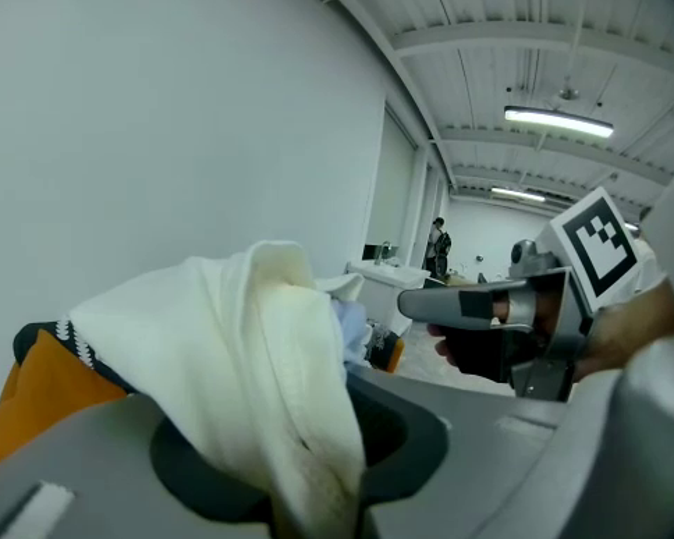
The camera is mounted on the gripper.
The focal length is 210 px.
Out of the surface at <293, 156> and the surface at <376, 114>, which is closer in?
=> the surface at <293, 156>
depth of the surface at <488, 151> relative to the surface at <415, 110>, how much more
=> 0.78 meters
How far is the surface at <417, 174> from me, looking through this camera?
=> 3.13 meters
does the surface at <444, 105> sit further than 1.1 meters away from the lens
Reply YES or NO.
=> YES
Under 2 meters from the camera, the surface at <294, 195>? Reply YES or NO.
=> YES
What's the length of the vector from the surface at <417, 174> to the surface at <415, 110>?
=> 1.00 meters
